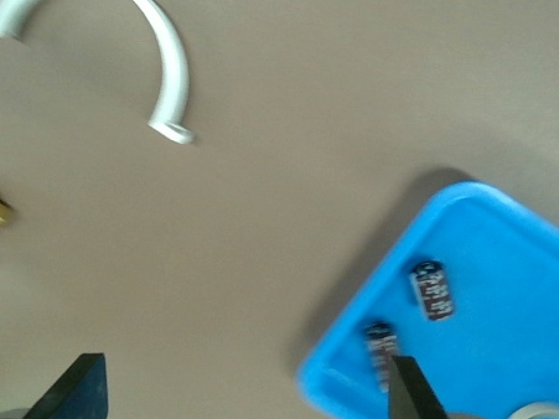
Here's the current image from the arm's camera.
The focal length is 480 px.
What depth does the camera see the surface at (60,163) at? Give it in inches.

Roughly 17.4 inches.

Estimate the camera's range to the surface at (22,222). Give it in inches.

18.3 inches from the camera.

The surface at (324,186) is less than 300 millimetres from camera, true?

No

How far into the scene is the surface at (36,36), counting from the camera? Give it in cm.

Around 40.8 centimetres.

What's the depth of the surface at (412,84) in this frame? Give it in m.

The surface at (412,84) sits about 0.394 metres away.

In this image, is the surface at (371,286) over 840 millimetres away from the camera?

No

